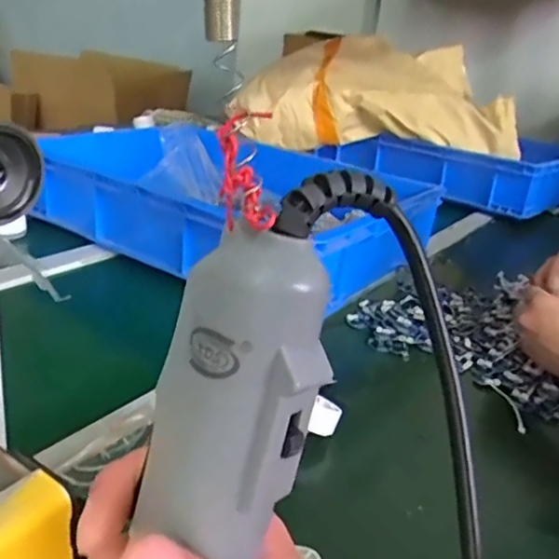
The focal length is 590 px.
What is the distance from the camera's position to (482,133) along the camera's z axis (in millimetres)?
1299

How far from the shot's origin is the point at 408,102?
1.281 m

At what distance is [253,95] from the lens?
1313mm

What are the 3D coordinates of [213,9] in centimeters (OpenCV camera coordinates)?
(-27.7, -113.7, 249.0)

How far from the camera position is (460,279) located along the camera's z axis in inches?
37.73

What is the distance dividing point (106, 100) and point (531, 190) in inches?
65.93

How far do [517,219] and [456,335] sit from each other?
61.5 centimetres

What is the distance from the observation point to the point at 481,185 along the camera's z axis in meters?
1.241

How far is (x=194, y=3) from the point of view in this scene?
252.7 cm

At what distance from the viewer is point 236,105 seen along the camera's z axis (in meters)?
1.349

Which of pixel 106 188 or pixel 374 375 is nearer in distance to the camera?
pixel 374 375

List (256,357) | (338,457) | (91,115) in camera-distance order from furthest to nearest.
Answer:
(91,115) > (338,457) > (256,357)

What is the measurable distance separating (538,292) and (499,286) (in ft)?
0.960

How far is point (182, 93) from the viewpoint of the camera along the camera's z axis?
2.789 metres

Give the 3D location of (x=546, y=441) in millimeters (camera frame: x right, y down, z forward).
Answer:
(276, 167, 610)

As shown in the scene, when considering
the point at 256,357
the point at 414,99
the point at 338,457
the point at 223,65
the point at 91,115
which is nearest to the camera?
the point at 256,357

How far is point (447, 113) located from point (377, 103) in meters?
0.160

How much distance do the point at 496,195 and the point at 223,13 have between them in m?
1.689

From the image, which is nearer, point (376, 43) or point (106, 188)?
point (106, 188)

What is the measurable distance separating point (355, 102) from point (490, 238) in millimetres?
428

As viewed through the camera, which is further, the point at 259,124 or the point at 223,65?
the point at 223,65

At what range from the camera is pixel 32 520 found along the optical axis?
25.0 centimetres

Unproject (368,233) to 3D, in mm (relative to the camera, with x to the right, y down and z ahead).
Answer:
(116, -60, 771)
